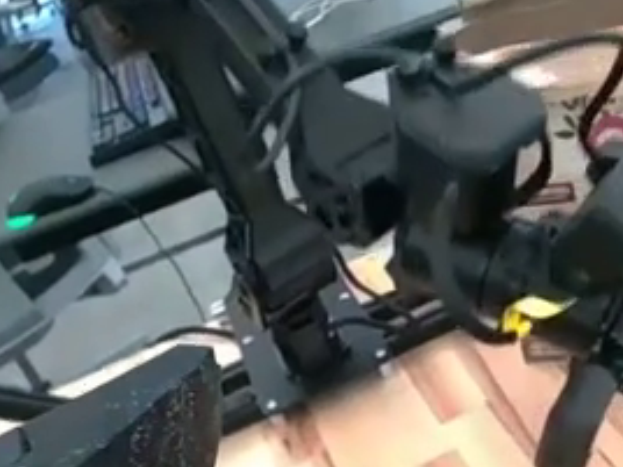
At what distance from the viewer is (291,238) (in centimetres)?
63.5

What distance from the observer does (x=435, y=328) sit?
2.349 feet

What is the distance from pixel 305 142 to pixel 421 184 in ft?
0.320

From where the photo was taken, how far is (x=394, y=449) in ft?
2.024

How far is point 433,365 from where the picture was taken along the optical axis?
684 millimetres

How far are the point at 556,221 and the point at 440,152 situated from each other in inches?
3.57

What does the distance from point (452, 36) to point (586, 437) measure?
31.7 cm

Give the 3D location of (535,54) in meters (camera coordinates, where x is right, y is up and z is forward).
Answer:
(0.128, 0.102, 0.414)

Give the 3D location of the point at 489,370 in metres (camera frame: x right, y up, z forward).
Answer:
(0.159, -0.122, 0.654)

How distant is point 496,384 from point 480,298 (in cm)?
27.7

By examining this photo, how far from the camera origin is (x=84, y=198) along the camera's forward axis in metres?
1.095

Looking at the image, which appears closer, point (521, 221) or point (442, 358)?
point (521, 221)

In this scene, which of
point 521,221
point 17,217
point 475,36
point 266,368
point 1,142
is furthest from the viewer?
point 1,142

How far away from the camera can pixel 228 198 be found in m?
0.626

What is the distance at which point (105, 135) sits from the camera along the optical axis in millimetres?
1211

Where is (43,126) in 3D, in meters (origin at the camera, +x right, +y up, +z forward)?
(-0.483, 0.196, 1.449)

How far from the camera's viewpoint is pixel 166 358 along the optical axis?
9.9cm

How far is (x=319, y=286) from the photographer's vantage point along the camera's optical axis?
66.7cm

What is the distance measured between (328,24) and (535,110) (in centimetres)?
89.1

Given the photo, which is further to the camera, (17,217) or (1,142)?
(1,142)

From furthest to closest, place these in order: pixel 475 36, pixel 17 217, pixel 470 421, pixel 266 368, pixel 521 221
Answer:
pixel 17 217 → pixel 266 368 → pixel 470 421 → pixel 475 36 → pixel 521 221

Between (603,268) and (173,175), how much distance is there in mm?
802

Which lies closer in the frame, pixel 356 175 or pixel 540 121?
pixel 540 121
